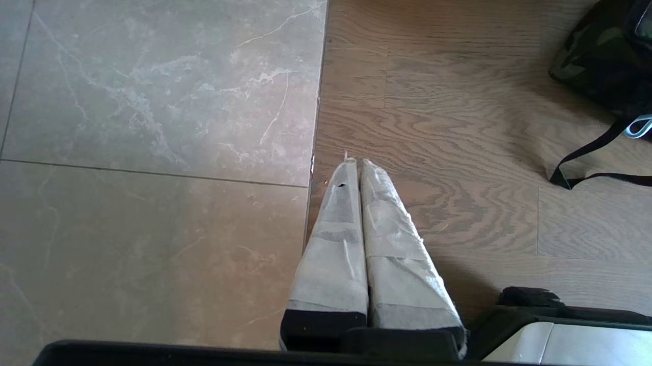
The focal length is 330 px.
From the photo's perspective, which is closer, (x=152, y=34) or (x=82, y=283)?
(x=82, y=283)

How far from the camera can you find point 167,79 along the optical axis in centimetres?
64.6

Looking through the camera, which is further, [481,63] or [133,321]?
[481,63]

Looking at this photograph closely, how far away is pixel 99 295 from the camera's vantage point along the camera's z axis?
0.597 metres

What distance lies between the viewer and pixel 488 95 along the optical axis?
649 millimetres

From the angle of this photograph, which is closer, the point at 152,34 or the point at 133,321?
the point at 133,321

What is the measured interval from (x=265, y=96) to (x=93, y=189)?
37.2cm

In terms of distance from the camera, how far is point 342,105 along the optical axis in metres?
0.644

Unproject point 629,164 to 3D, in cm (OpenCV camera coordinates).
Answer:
(57.9, -4.8, 63.4)

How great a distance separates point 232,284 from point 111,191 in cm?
29.1

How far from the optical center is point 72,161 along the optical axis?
0.626 meters

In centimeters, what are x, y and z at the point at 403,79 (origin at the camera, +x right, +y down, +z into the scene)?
(14.6, -21.7, 65.1)

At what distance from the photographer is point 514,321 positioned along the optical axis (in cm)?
38.3

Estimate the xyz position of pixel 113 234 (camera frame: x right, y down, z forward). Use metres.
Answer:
(-0.406, 0.086, 0.609)

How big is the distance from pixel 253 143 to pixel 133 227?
0.275 m

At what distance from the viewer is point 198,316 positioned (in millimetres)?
592

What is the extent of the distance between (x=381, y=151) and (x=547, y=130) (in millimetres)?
330

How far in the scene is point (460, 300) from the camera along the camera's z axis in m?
0.603

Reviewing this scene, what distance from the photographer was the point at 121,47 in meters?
0.655

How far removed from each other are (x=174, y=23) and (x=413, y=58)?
0.490 metres

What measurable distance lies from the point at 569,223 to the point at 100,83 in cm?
95.1
